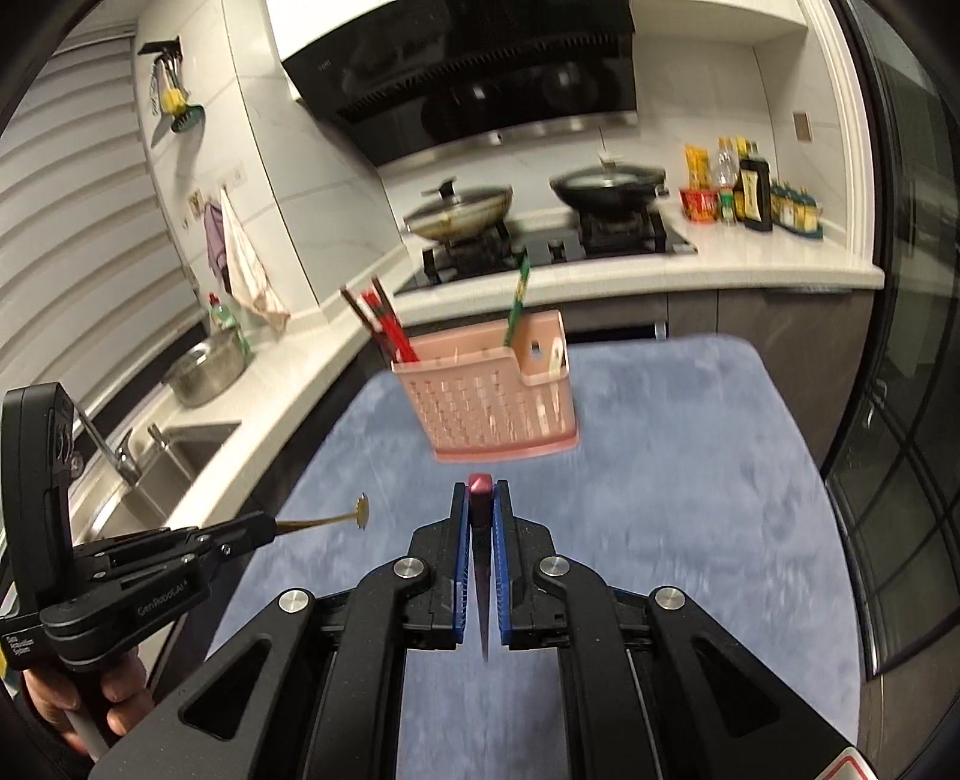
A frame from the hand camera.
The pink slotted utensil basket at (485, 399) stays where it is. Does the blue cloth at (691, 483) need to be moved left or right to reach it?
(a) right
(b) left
(b) left
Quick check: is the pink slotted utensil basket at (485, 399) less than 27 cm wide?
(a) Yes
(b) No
(a) Yes
